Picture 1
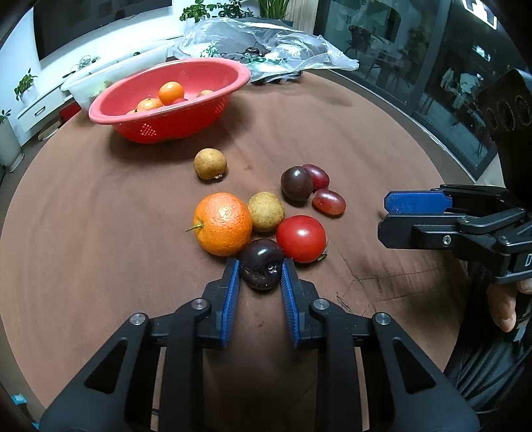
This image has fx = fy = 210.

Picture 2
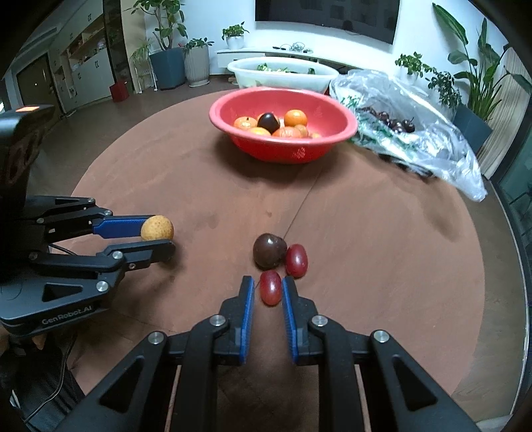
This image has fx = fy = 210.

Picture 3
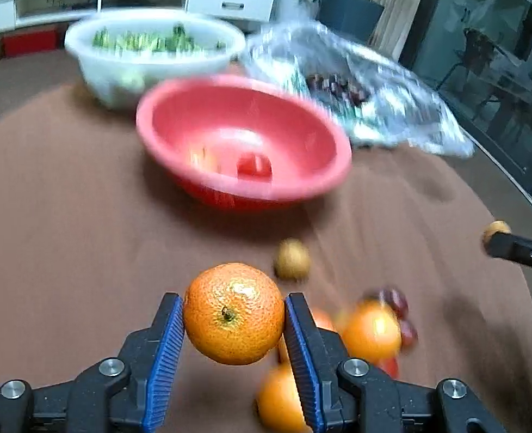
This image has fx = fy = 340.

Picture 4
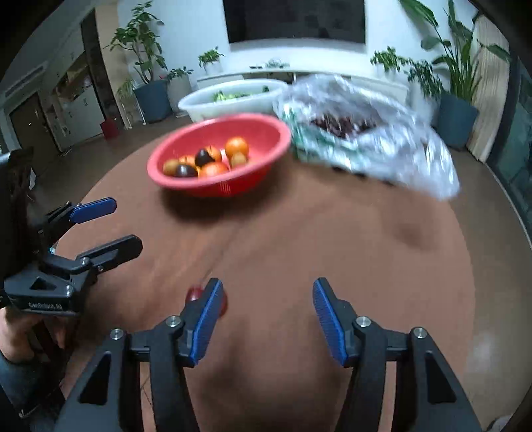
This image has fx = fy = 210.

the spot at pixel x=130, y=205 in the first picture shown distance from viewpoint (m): 0.150
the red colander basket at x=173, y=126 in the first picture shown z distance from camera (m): 0.167
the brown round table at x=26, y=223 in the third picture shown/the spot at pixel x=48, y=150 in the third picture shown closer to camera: brown round table at x=26, y=223 in the third picture shown
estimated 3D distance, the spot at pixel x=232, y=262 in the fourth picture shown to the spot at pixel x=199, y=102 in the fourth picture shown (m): 0.419
